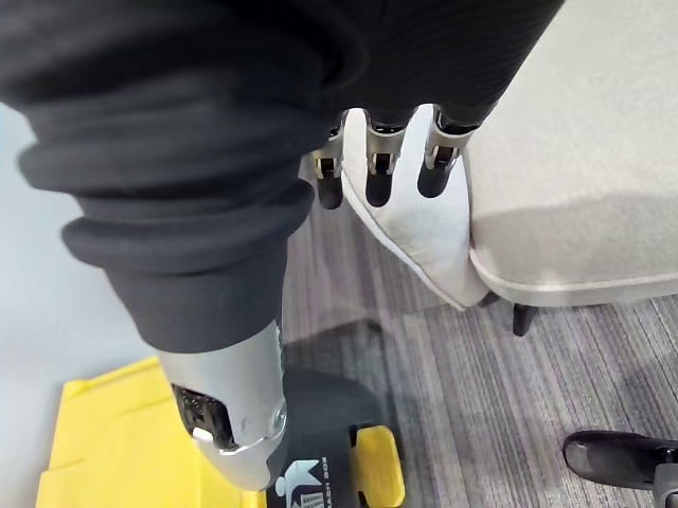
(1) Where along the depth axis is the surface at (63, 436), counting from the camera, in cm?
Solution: Depth: 38.3 cm.
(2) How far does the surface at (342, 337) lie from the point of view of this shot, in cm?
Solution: 70.5 cm from the camera.
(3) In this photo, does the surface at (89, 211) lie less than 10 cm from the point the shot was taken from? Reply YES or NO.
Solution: YES
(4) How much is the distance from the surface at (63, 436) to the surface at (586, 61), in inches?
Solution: Looks like 25.1 in.
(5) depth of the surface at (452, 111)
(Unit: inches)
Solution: It's roughly 3.5 in from the lens.
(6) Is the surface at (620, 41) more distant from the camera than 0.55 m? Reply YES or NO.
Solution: NO
